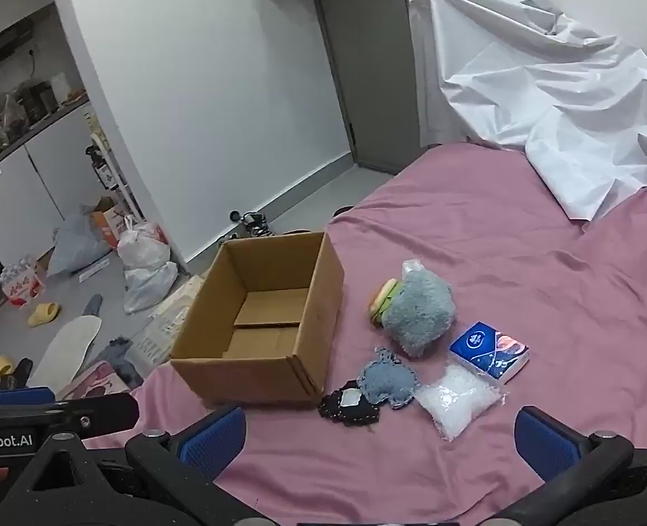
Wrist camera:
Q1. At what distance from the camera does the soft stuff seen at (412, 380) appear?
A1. about 0.40 metres

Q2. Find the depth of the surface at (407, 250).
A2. about 0.56 metres

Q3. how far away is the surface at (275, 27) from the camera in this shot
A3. about 1.36 metres

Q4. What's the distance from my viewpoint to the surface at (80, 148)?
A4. about 1.98 metres

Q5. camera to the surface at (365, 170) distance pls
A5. about 1.76 metres

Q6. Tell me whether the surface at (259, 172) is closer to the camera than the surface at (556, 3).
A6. no

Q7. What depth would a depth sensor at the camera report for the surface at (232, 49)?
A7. about 1.29 metres

